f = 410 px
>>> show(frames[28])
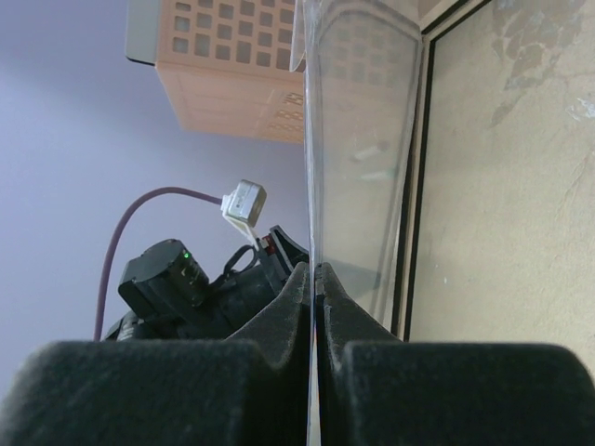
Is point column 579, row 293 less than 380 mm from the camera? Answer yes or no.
yes
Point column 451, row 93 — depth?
374 mm
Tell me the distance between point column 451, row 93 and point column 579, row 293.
223 mm
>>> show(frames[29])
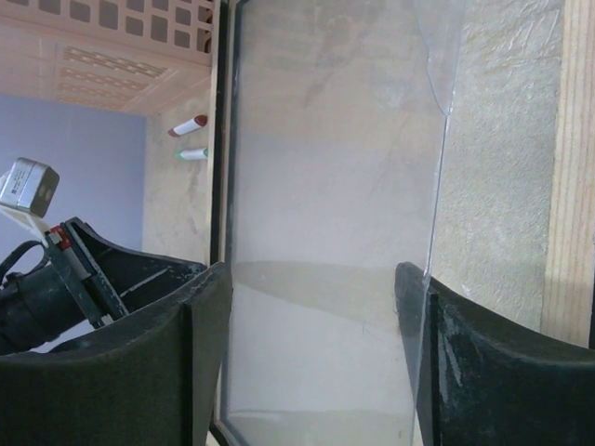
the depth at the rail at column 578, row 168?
117 mm
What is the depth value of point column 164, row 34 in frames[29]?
370 mm
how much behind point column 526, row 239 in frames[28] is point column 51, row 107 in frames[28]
509 mm
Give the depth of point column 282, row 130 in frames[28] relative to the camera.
645 mm
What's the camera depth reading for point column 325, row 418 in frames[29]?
256 mm
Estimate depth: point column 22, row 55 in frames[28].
762 mm
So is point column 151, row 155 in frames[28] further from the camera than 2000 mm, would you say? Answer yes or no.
no
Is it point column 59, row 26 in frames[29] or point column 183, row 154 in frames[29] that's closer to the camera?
point column 59, row 26 in frames[29]
